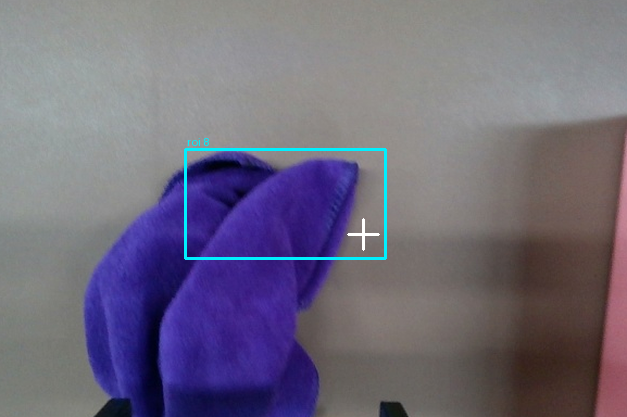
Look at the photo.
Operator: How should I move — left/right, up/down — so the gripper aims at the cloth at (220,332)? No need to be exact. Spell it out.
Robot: left two centimetres, then up three centimetres
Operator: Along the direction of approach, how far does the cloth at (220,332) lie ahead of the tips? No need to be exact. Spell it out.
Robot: one centimetre
